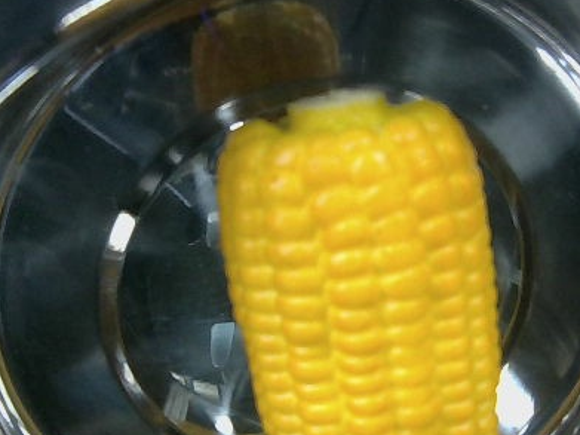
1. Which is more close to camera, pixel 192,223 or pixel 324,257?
pixel 324,257
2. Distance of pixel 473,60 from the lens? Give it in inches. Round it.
~6 inches
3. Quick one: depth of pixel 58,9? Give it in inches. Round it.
~5 inches
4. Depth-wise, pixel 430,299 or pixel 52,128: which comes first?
pixel 430,299
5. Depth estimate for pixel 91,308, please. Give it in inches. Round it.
~7 inches
